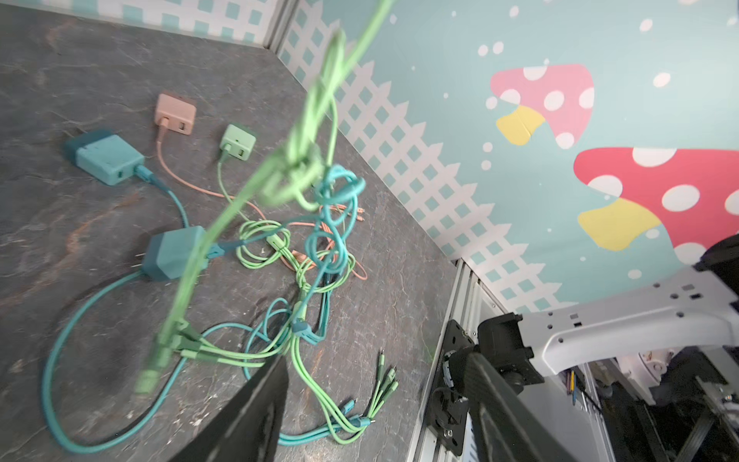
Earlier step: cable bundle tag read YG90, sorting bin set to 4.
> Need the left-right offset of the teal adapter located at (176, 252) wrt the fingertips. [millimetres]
Left 192 millimeters
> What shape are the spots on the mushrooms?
The spots are round to oval.
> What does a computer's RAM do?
Holds data in active use temporarily
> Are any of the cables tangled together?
Yes, several cables are tangled together on the table.
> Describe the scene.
Green, teal and pink cables lie tangled on a dark, stone-patterned surface, with small power adapters nearby. Black gripper fingers show at the bottom edge, and a white and black robot arm reaches in from the right. Behind them is a light blue backdrop with a white lattice pattern and cartoon mushrooms.
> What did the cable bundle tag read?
The cable bundle tag read YG90.
